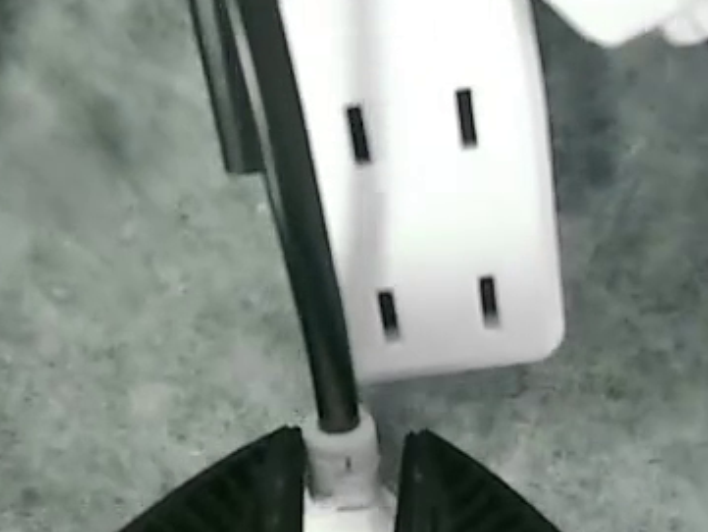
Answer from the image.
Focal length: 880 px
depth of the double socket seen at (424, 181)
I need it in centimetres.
10.0 centimetres
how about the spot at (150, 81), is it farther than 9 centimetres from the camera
yes
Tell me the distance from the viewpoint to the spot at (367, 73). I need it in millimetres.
97 millimetres
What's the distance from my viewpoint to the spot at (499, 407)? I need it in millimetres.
132 millimetres
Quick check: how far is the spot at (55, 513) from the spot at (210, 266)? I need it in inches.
2.0 inches
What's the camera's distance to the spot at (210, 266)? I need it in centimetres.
12.5 centimetres
